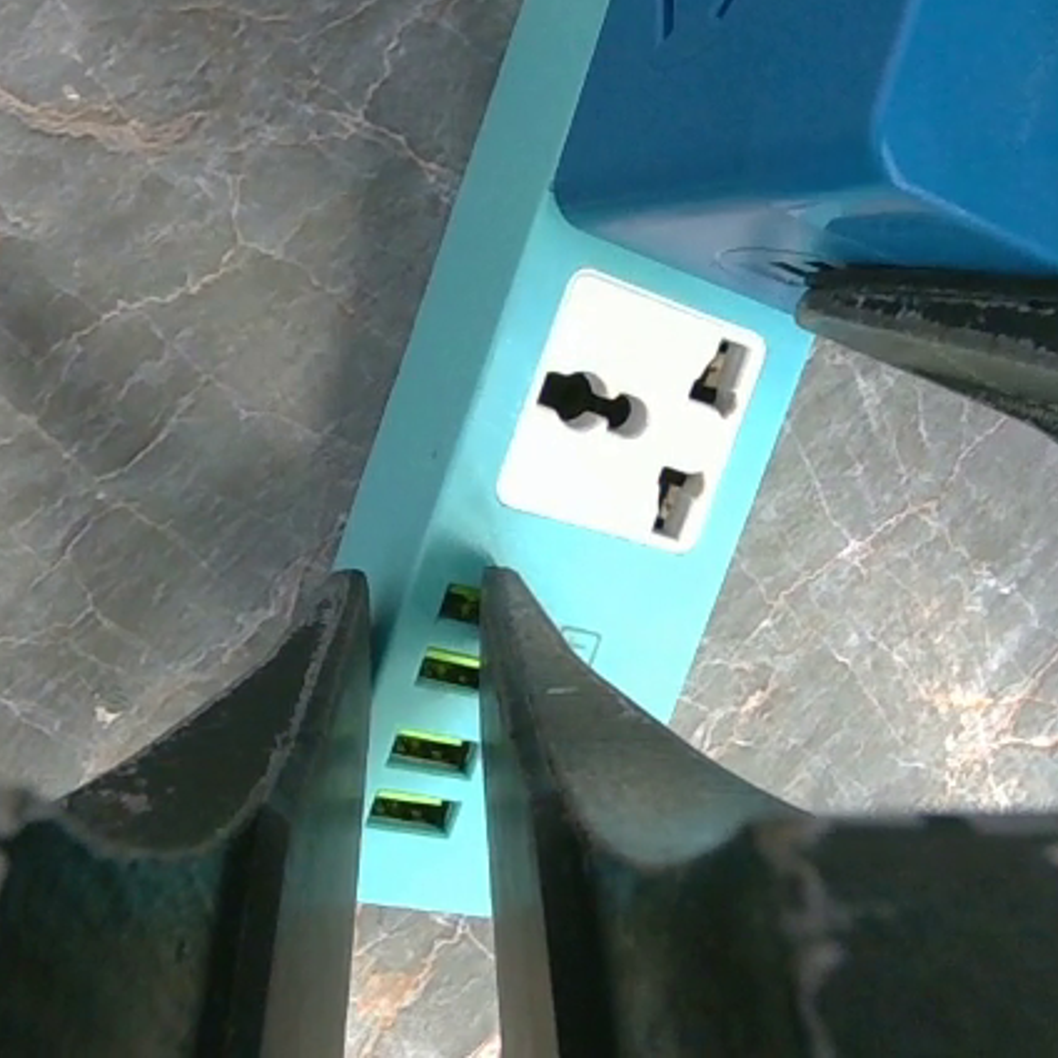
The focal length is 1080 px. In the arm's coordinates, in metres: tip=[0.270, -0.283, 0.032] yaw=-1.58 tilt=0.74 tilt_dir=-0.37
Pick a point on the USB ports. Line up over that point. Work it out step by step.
USB ports: at (432, 752)
Where the gripper would land: (419, 597)
Offset right in the picture ≈ 0.002 m
Offset up in the picture ≈ -0.023 m
Picture right, in the arm's axes = (cos(yaw), sin(yaw)) = (cos(-1.58), sin(-1.58)) = (-0.009, -1.000)
Picture up, in the arm's axes = (-sin(yaw), cos(yaw)) = (1.000, -0.009)
Move = offset right × picture right + offset up × picture up = 0.002 × (-0.009, -1.000) + (-0.023) × (1.000, -0.009) = (-0.023, -0.002) m
New position = tip + move = (0.270, -0.283) + (-0.023, -0.002) = (0.247, -0.285) m
Distance to move = √((-0.023)² + (-0.002)²) = 0.023 m
Lined up before moving (within 0.02 m)? 0.023 ≥ 0.02, so no
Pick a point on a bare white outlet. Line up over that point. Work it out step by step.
Bare white outlet: at (632, 410)
Where the gripper would land: (419, 597)
Offset right in the picture ≈ 0.030 m
Offset up in the picture ≈ 0.025 m
Picture right, in the arm's axes = (cos(yaw), sin(yaw)) = (cos(-1.58), sin(-1.58)) = (-0.009, -1.000)
Picture up, in the arm's axes = (-sin(yaw), cos(yaw)) = (1.000, -0.009)
Move = offset right × picture right + offset up × picture up = 0.030 × (-0.009, -1.000) + 0.025 × (1.000, -0.009) = (0.025, -0.030) m
New position = tip + move = (0.270, -0.283) + (0.025, -0.030) = (0.295, -0.313) m
Distance to move = √(0.025² + (-0.030)²) = 0.039 m
Lined up before moving (within 0.02 m)? 0.039 ≥ 0.02, so no
